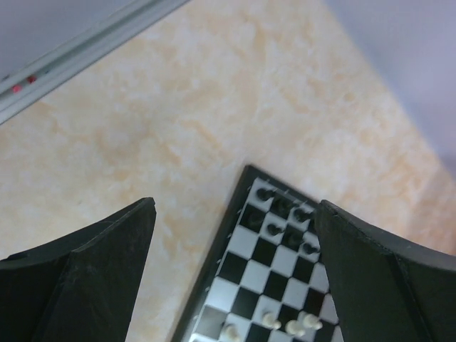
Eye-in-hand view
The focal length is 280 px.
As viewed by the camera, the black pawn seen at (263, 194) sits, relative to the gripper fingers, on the right.
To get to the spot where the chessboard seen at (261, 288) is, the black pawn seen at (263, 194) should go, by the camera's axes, 0.4 centimetres to the left, 11.4 centimetres down and 1.2 centimetres back.
